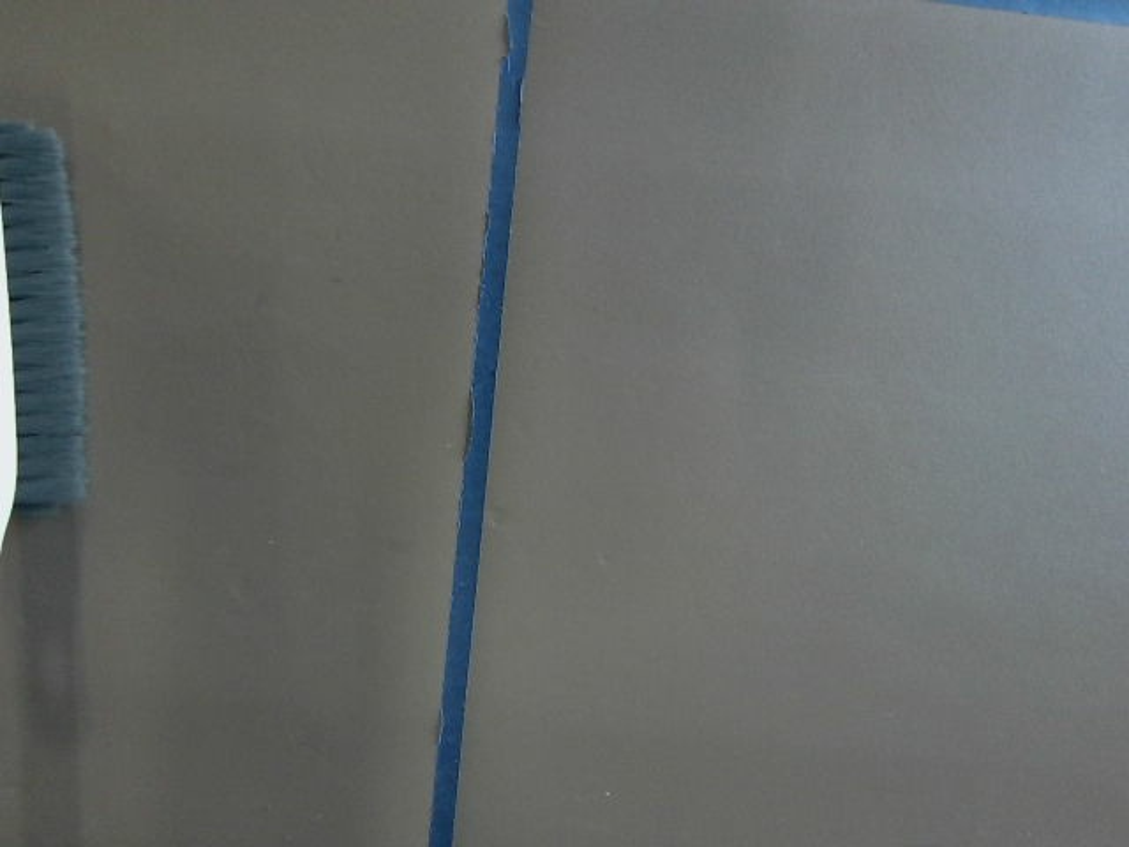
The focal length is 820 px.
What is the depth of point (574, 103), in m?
0.321
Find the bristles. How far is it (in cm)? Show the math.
Location: (41, 318)
Opposite edges: (34, 126), (55, 506)
Span in pixels = sqrt((55 - 34)^2 + (506 - 126)^2) = 381 px
True span ≈ 14.9 cm
Distance from the camera = focal length * true span / span in pixels = 820 * 14.9 / 381 = 32.1 cm
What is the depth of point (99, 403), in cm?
32.6
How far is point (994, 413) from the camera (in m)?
0.338
